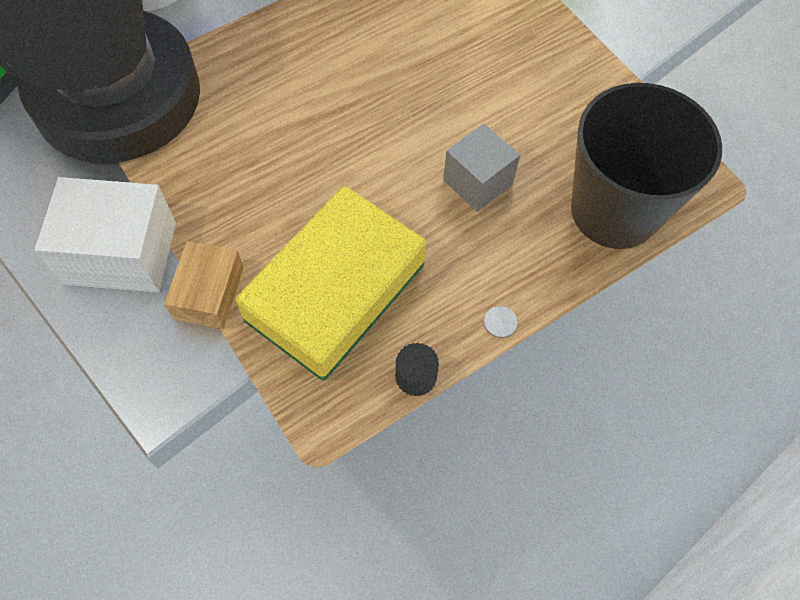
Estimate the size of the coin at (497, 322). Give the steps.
Physical size ≈ 2.2 cm
Edges: (484, 322), (517, 322)
Size in the image = 517 − 484 = 33 px
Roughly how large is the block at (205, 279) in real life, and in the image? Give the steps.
Physical size ≈ 5.2 cm
Edges: (192, 323), (216, 247)
Size in the image = √((216 − 192)² + (323 − 247)²) = 80 px
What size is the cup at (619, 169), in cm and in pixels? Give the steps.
Physical size ≈ 10.5 cm
Edges: (572, 214), (693, 100)
Size in the image = √((693 − 572)² + (214 − 100)²) = 166 px
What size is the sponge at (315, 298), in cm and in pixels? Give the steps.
Physical size ≈ 11.2 cm
Edges: (275, 345), (387, 215)
Size in the image = √((387 − 275)² + (345 − 215)²) = 172 px
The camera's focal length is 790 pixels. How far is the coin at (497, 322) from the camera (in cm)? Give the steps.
Depth = focal length × physical size ÷ size in the image = 790 × 2.2 ÷ 33 = 52.7 cm
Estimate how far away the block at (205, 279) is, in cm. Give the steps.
Depth = focal length × physical size ÷ size in the image = 790 × 5.2 ÷ 80 = 51.4 cm
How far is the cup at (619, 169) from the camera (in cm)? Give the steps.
Depth = focal length × physical size ÷ size in the image = 790 × 10.5 ÷ 166 = 50.0 cm
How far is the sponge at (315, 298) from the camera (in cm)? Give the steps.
Depth = focal length × physical size ÷ size in the image = 790 × 11.2 ÷ 172 = 51.4 cm
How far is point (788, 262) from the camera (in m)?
1.280
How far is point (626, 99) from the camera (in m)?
0.513
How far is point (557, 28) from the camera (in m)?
0.636
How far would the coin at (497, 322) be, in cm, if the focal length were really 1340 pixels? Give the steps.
Depth = focal length × physical size ÷ size in the image = 1340 × 2.2 ÷ 33 = 89.3 cm
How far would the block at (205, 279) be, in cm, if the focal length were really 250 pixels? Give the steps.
Depth = focal length × physical size ÷ size in the image = 250 × 5.2 ÷ 80 = 16.2 cm
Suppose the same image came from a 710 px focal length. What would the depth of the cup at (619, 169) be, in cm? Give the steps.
Depth = focal length × physical size ÷ size in the image = 710 × 10.5 ÷ 166 = 44.9 cm
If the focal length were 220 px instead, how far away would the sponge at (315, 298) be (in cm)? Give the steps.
Depth = focal length × physical size ÷ size in the image = 220 × 11.2 ÷ 172 = 14.3 cm
